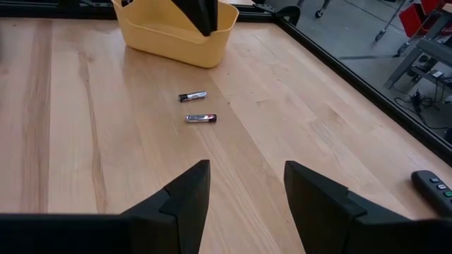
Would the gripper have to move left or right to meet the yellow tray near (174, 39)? left
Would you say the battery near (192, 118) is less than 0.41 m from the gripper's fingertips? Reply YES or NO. YES
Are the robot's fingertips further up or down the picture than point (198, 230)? up
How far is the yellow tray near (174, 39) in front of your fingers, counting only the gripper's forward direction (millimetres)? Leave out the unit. 300
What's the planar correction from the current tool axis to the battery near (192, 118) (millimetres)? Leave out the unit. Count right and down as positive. (-58, 41)
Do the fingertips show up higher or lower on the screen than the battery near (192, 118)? lower
